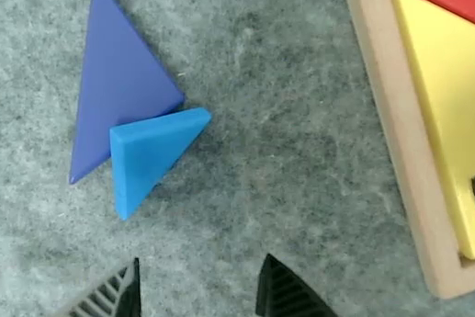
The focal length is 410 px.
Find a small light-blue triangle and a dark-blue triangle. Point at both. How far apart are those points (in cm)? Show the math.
Small light-blue triangle: pixel (148, 152), depth ≈ 13.6 cm
Dark-blue triangle: pixel (115, 82), depth ≈ 13.8 cm
Gap in the image plane ≈ 2.6 cm
Depth gap = 13.8 - 13.6 = 0.2 cm
Distance = √(gap in the image plane² + depth gap²) = √(2.6² + 0.2²) = 2.6 cm
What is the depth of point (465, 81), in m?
0.138
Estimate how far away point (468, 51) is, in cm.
13.7
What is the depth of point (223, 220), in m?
0.155
